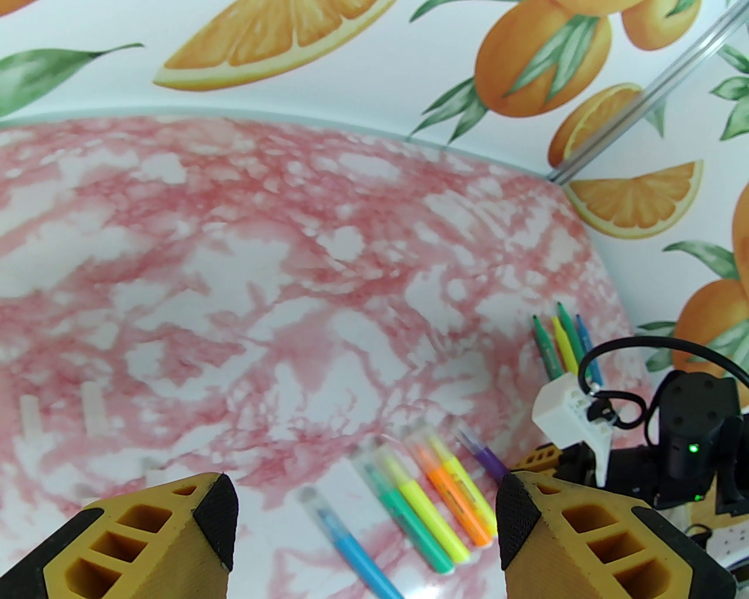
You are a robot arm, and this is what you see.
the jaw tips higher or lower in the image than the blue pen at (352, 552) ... higher
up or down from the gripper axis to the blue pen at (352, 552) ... down
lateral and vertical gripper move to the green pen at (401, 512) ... right: 37 millimeters and down: 180 millimeters
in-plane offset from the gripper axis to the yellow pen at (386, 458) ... right: 28 millimeters and down: 156 millimeters
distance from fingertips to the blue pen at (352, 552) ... 195 millimeters
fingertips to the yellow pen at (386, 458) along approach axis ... 139 millimeters
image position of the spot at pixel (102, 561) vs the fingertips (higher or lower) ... lower
